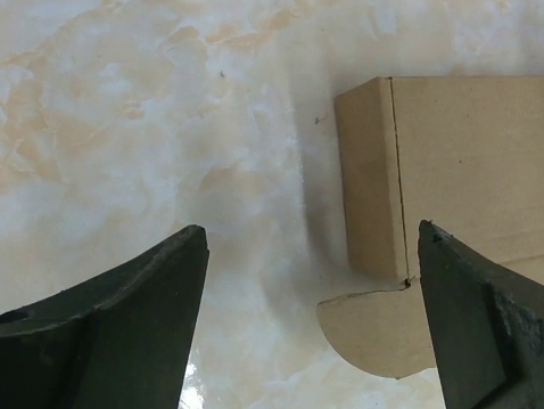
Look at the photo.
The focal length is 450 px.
Measured from the camera, the spot at (200, 350) is 22.0 cm away.
The depth of the spot at (237, 63) is 22.0 cm.
In this image, the depth of the spot at (450, 251) is roughly 11.3 cm.
Comparing how far the spot at (426, 254) and the spot at (205, 144) are from the camera, the nearer is the spot at (426, 254).
The vector from the spot at (237, 63) to the spot at (200, 350) has a length of 14.1 cm.
The distance separating the spot at (205, 144) and the spot at (450, 251) is roughly 13.6 cm.
As far as I can tell, the spot at (277, 144) is 22.6 cm from the camera.
